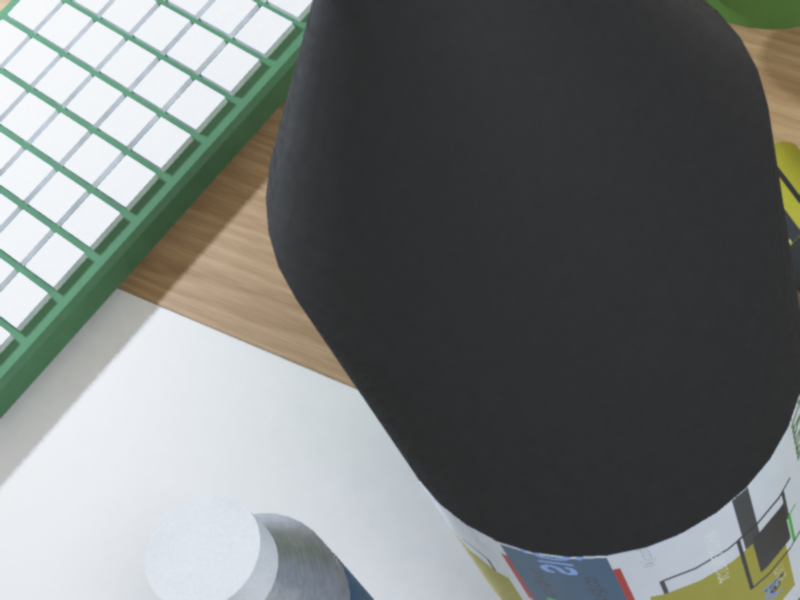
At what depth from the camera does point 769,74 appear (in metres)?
0.557

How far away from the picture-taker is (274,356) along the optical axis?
55.8cm

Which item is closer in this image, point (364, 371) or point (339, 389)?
point (364, 371)

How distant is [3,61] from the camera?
0.638m

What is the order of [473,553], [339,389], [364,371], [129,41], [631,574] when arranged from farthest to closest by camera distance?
1. [129,41]
2. [339,389]
3. [473,553]
4. [631,574]
5. [364,371]

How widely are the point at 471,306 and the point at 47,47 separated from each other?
0.419m

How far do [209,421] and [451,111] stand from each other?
0.331 meters

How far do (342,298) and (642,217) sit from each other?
1.99 inches

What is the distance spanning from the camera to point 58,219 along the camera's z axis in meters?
0.591

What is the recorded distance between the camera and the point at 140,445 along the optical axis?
556mm

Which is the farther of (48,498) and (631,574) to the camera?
(48,498)

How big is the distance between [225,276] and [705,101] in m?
0.340

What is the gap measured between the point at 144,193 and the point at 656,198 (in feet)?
1.190

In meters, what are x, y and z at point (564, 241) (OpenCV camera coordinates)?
(0.025, -0.009, 0.248)

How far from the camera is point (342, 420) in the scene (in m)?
0.539

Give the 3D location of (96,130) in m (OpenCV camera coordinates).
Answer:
(-0.112, -0.063, 0.611)

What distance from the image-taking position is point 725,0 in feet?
1.842

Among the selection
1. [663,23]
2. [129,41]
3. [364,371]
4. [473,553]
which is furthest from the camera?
[129,41]

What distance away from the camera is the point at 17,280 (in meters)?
0.582

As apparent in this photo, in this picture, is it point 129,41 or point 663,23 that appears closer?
point 663,23

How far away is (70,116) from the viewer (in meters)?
0.618

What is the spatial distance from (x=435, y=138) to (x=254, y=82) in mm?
370

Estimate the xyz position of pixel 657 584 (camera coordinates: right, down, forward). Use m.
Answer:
(0.053, 0.059, 0.341)
